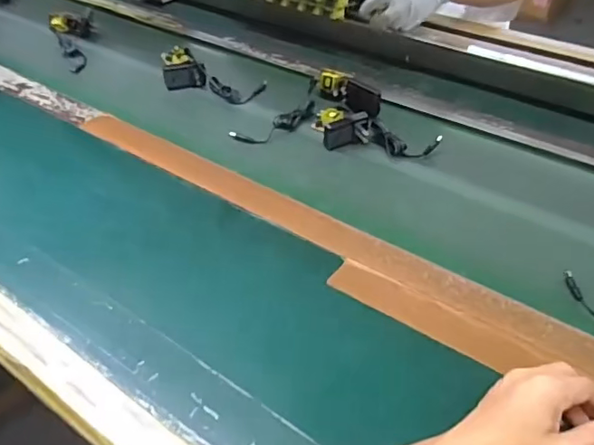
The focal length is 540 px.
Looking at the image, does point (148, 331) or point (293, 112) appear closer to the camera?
point (148, 331)

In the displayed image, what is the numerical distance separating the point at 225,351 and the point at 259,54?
67.5cm

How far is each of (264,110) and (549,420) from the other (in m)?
0.629

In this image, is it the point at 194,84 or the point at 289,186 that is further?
the point at 194,84

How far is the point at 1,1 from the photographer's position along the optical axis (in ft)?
4.297

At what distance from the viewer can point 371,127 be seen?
0.795 metres

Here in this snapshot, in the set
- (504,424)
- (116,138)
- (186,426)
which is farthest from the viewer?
(116,138)

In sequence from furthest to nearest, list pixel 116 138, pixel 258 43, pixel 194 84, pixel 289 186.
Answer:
pixel 258 43 → pixel 194 84 → pixel 116 138 → pixel 289 186

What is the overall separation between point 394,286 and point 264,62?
59.0cm

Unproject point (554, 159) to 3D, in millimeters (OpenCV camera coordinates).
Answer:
(371, -91, 764)

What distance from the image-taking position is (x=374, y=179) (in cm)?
72.1

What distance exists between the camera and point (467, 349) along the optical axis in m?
0.497

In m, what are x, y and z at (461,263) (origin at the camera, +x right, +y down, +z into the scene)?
(0.193, 0.048, 0.626)

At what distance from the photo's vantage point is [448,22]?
3.379 feet

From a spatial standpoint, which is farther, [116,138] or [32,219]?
[116,138]

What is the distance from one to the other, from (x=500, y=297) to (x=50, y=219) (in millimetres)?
526

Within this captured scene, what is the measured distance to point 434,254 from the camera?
64.2cm

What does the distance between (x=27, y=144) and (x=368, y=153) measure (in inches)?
19.27

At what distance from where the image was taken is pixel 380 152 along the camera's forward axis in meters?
0.771

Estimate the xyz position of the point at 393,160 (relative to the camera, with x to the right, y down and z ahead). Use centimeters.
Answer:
(13.7, -8.8, 76.1)

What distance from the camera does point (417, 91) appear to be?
91.0 centimetres

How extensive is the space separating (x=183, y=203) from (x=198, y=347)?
8.88 inches

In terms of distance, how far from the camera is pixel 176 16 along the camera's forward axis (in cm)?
121.1
